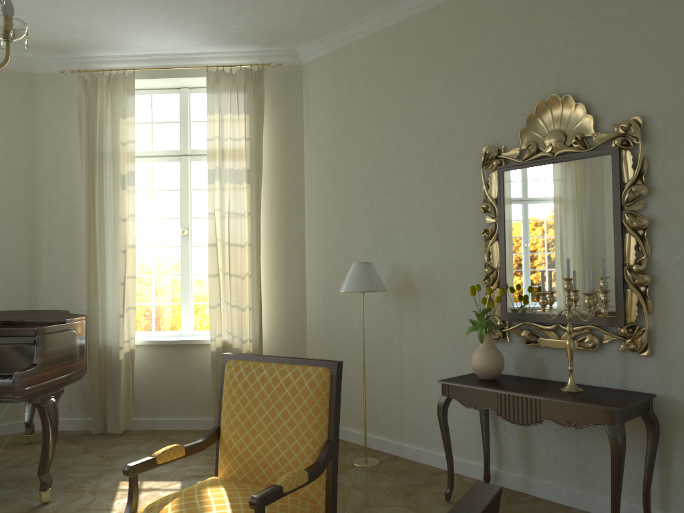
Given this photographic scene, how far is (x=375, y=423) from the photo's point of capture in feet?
16.2

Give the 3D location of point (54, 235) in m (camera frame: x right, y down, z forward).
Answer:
(-2.81, -0.21, 5.79)

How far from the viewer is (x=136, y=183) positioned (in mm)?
6089

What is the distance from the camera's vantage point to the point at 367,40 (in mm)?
5064

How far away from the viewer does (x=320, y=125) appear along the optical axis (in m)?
5.52

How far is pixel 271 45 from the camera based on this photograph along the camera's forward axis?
18.1 ft

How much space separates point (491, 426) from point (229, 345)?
257 cm

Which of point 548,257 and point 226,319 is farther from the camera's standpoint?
point 226,319

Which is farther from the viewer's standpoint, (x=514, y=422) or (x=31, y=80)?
(x=31, y=80)

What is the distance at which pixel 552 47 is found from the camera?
150 inches

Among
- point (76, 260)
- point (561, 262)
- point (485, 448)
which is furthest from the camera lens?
point (76, 260)

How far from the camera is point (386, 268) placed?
4.87 m

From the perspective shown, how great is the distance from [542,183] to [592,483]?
187cm

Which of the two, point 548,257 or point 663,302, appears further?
point 548,257

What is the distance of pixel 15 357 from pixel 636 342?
12.4 feet

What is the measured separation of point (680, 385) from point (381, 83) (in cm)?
314

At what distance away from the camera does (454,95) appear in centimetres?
437

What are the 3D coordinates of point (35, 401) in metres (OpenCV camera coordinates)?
(-1.93, 0.91, 3.73)

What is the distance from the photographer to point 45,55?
18.6 ft

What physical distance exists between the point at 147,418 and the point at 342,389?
1960 millimetres

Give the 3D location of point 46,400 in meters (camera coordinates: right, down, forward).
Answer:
(-1.92, 0.93, 3.84)

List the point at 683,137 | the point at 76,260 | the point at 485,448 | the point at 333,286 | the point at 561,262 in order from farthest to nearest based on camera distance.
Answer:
the point at 76,260, the point at 333,286, the point at 485,448, the point at 561,262, the point at 683,137

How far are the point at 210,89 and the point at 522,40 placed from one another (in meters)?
2.93
